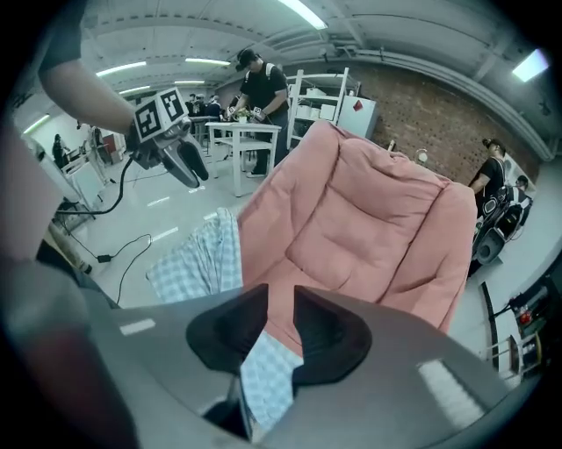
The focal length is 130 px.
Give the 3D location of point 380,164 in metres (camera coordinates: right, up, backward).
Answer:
(0.298, 0.175, -0.342)

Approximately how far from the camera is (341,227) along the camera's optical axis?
0.43m

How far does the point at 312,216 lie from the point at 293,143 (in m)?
2.80

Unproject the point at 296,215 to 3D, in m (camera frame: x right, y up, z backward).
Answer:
(0.036, 0.016, -0.430)

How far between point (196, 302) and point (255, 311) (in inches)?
1.86

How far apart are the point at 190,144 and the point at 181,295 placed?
12.03 inches

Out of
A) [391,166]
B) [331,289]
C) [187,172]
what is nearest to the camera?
[187,172]

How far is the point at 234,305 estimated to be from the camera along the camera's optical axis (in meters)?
0.07

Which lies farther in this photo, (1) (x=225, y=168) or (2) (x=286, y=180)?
(1) (x=225, y=168)

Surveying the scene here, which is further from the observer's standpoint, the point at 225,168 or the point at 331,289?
the point at 225,168

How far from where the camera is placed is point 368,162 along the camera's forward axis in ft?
1.18

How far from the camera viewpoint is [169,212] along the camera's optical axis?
107.5cm

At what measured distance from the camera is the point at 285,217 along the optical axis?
0.40 metres

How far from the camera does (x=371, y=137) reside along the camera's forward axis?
194.5cm

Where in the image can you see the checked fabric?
(269, 373)

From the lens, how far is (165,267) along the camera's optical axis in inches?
7.34

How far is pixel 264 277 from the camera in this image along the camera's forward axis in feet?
1.25

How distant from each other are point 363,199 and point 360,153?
0.15 m
